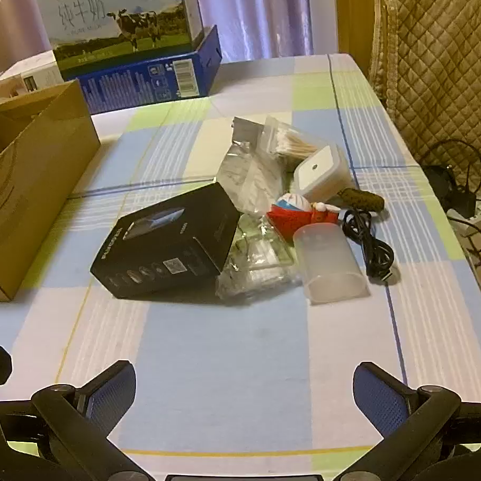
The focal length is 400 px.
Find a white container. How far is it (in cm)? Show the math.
Pixel: (328, 267)
Edge pixels: (322, 223), (338, 301)
Size in the image = sqrt((338 - 322)^2 + (301 - 223)^2) = 80 px
Physical size: about 7.6 cm
Depth = focal length * physical size / size in the image = 400 * 7.6 / 80 = 38.0 cm
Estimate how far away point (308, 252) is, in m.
0.364
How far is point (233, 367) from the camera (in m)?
0.324
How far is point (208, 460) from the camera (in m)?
0.273
